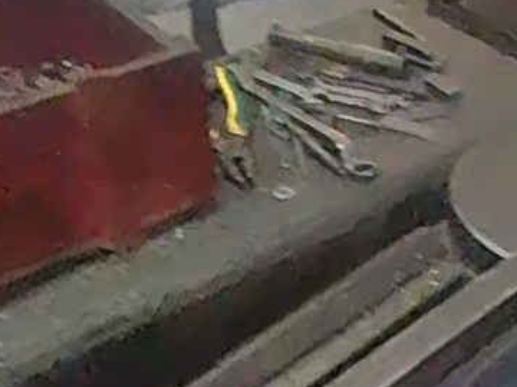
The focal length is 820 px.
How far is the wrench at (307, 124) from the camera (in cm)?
84.9
